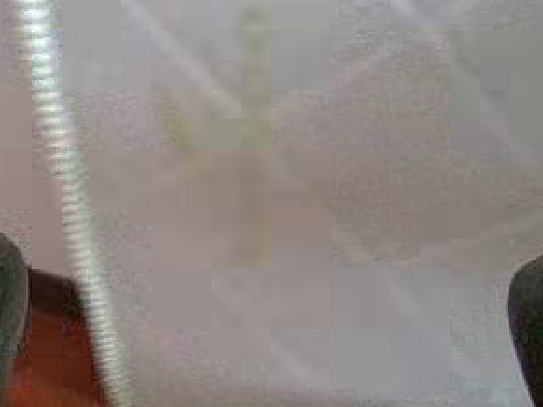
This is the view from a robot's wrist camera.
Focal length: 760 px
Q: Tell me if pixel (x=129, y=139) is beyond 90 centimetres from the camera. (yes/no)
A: No.
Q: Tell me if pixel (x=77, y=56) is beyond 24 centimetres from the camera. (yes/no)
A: Yes.
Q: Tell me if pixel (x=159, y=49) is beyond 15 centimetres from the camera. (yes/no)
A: Yes.
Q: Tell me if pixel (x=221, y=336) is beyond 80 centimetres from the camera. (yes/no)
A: No.
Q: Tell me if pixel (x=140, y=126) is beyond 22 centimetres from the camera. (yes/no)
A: Yes.
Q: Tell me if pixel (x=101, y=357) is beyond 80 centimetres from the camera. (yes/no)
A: No.
